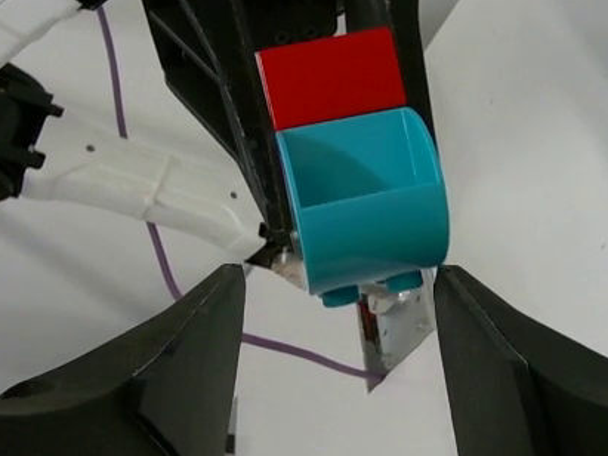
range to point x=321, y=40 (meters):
0.132
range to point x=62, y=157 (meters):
0.452
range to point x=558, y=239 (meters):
0.411
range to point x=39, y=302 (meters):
1.158
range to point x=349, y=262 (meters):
0.123
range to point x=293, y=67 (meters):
0.132
